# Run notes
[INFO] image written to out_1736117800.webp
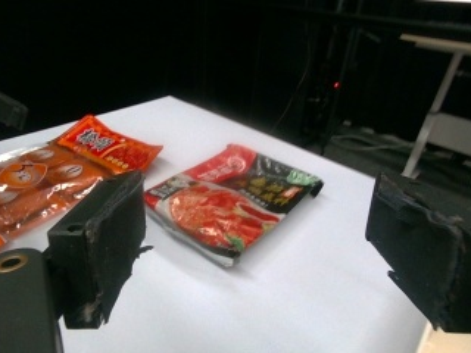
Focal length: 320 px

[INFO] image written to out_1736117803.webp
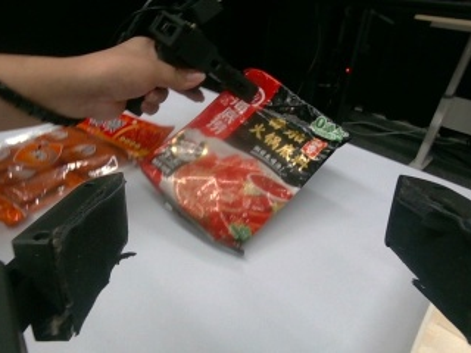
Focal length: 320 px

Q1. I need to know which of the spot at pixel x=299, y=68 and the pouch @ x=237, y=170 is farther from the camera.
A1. The spot at pixel x=299, y=68

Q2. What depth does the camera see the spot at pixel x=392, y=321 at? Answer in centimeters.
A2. 26.6 centimeters

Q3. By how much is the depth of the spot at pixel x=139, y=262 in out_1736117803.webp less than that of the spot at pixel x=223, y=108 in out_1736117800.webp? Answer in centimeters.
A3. 145.5 centimeters

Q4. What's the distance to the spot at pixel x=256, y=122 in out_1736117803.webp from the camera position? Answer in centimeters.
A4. 37.5 centimeters

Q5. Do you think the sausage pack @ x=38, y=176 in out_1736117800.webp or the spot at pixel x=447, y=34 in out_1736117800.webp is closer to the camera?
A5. The sausage pack @ x=38, y=176 in out_1736117800.webp

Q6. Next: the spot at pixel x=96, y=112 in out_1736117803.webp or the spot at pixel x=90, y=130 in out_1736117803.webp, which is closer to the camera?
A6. The spot at pixel x=96, y=112 in out_1736117803.webp

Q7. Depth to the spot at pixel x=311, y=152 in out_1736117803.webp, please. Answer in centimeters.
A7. 35.6 centimeters

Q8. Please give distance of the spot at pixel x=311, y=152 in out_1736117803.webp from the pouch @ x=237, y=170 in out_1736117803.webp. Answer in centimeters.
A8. 8.4 centimeters

